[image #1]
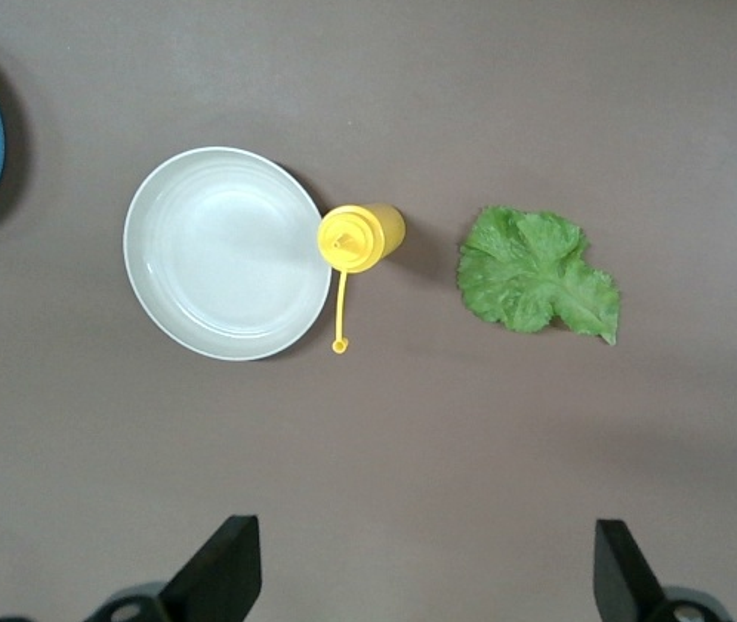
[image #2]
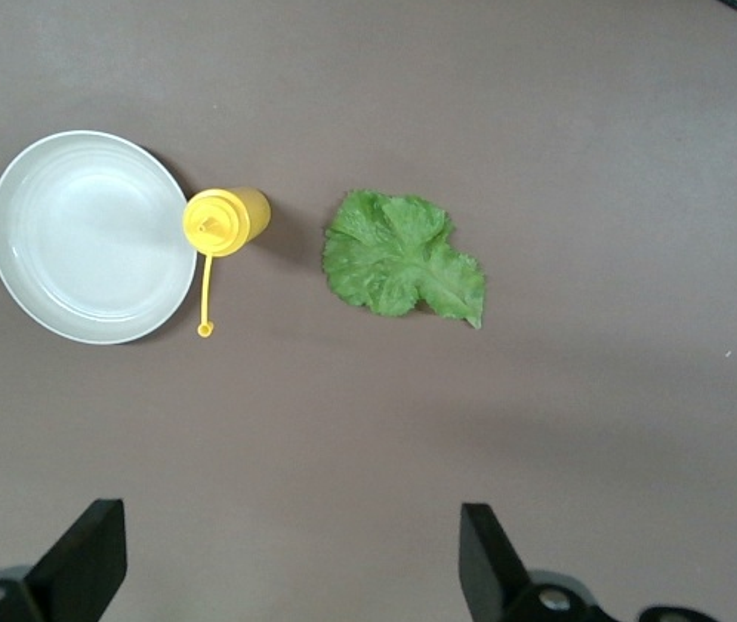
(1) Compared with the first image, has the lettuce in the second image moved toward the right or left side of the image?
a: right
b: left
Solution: b
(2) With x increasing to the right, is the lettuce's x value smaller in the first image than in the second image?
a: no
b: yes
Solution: a
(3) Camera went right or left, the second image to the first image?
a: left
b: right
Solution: a
